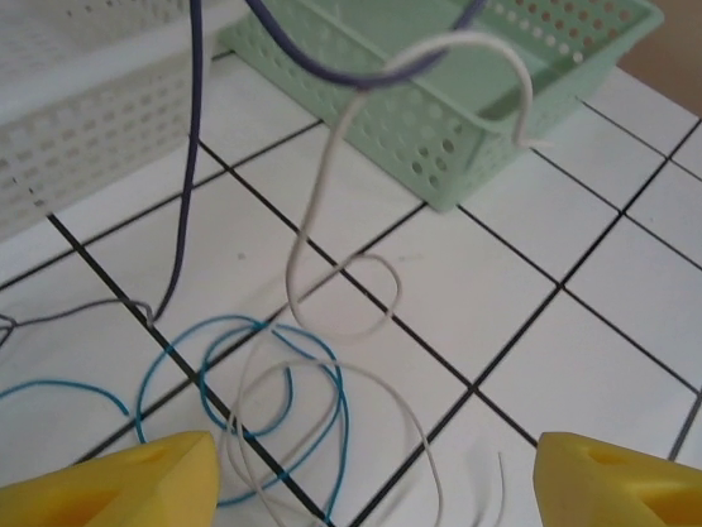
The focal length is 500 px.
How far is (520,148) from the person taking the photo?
36.3cm

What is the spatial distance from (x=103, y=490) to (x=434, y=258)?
0.834 ft

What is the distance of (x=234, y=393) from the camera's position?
23.9cm

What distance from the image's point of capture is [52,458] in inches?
8.31

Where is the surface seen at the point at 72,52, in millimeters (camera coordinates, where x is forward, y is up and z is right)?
(353, 146, -193)

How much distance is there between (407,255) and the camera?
0.305 meters

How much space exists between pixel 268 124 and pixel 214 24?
0.401 ft

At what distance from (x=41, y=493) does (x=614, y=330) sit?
30.5 cm

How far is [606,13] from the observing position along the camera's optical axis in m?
0.408

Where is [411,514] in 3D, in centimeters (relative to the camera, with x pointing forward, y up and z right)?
(21.9, -11.2, 2.7)

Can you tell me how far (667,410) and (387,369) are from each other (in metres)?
0.161

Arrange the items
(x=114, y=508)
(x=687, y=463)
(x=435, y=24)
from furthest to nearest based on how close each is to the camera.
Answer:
(x=435, y=24) > (x=687, y=463) > (x=114, y=508)

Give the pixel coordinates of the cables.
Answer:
[290, 394]

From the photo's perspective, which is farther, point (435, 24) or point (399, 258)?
point (435, 24)

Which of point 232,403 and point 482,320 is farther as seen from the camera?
point 482,320

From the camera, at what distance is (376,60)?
0.939ft

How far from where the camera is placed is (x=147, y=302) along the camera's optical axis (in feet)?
0.851

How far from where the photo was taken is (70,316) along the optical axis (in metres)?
0.249
